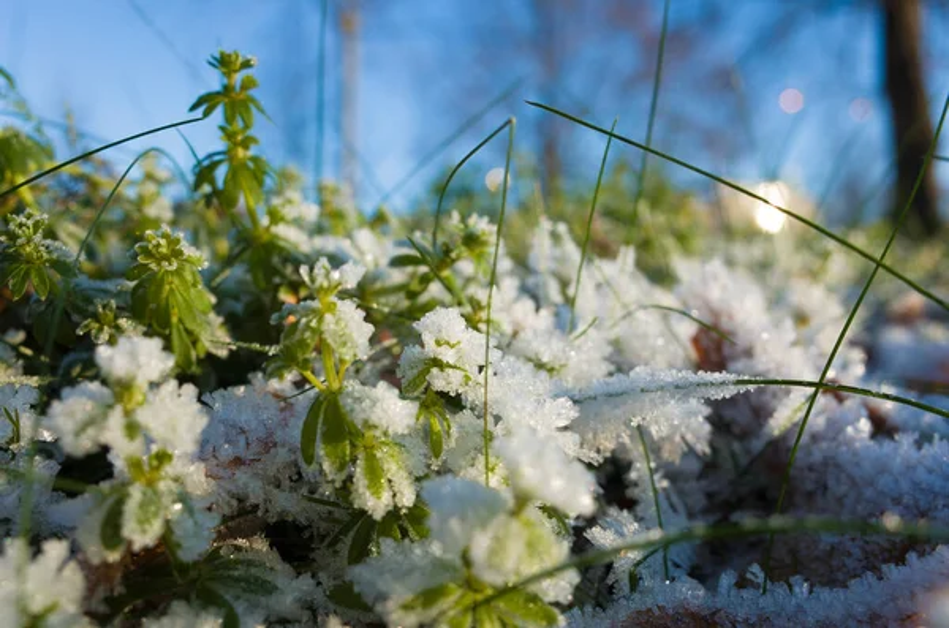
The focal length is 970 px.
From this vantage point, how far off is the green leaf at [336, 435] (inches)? 6.8
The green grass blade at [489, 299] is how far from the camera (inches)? 7.3
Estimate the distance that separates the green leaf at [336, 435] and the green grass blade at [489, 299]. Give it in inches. 1.5
